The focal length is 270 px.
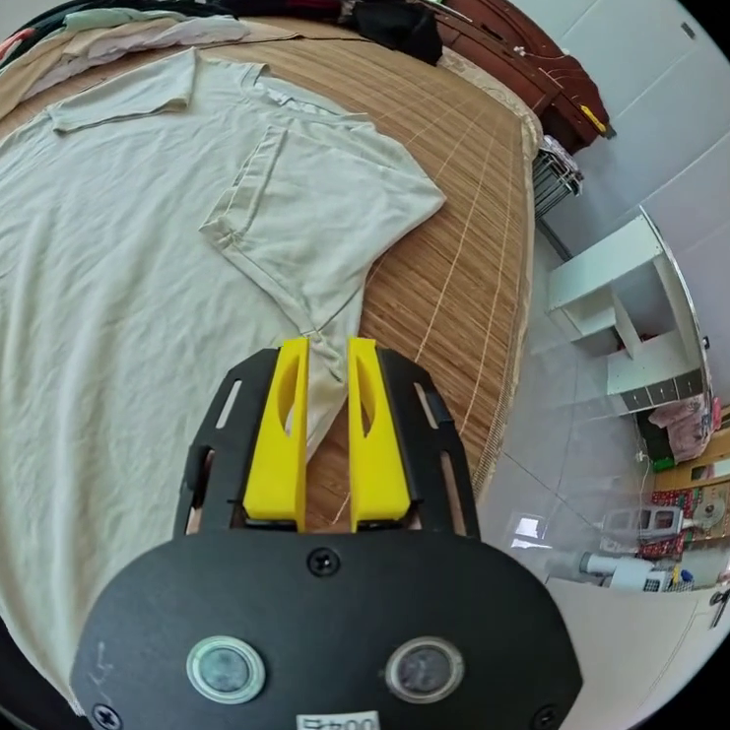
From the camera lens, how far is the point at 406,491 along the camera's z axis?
66 millimetres

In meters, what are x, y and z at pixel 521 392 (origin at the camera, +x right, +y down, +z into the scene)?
(0.728, 0.130, 1.171)

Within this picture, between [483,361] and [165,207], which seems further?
[483,361]

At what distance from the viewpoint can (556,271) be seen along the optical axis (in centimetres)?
147.9

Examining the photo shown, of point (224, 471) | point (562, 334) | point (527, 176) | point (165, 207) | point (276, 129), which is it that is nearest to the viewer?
point (224, 471)

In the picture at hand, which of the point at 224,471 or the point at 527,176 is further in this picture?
the point at 527,176

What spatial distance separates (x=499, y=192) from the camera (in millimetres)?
419

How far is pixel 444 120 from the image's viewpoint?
0.461 meters

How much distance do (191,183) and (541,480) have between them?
157.0 cm

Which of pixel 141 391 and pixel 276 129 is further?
pixel 276 129

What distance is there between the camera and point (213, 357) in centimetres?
15.8

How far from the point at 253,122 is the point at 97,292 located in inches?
10.96

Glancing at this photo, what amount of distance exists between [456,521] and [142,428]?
16.6cm

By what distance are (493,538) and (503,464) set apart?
31.0 cm

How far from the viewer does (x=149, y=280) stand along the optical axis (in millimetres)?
151

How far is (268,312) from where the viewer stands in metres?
0.183

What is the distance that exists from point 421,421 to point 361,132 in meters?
0.397

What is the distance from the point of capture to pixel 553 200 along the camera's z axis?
1276mm

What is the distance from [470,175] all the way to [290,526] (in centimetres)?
53.2

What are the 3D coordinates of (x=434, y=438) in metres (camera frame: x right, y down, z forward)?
(0.021, 0.022, 0.079)

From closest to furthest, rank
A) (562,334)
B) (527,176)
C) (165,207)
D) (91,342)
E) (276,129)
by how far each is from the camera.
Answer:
(91,342), (165,207), (276,129), (527,176), (562,334)

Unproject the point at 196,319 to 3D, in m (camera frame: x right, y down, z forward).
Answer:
(-0.113, -0.030, 0.160)

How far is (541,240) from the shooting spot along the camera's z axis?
168.3 cm
